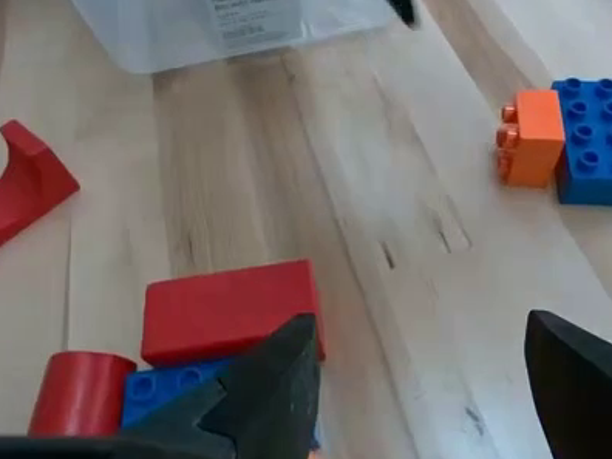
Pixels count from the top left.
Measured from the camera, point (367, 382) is 7.4 in away.
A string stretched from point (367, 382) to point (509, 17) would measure 9.7 in.
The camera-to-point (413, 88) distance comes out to 10.9 in.
